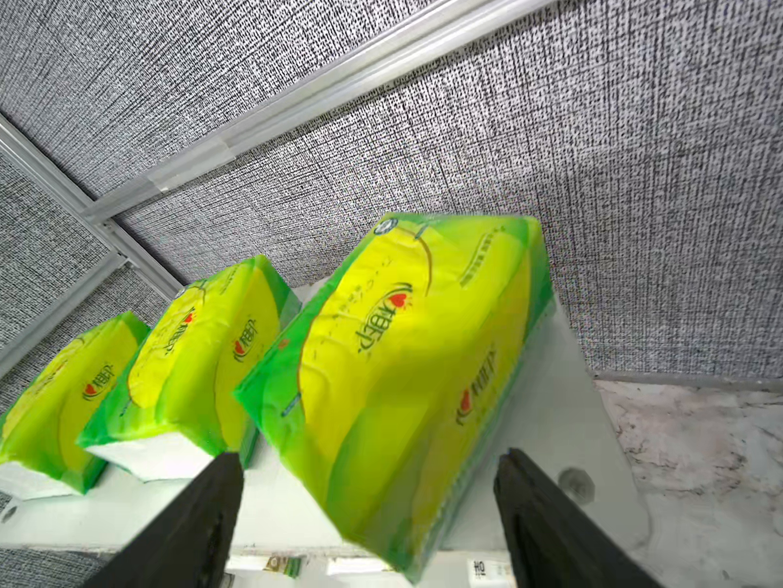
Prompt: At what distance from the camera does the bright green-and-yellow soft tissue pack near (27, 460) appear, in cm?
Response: 23.5 centimeters

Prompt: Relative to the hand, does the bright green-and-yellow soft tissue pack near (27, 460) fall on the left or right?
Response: left

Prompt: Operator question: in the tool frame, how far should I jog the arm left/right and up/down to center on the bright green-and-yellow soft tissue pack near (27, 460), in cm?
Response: left 24.5 centimeters, down 12.1 centimeters

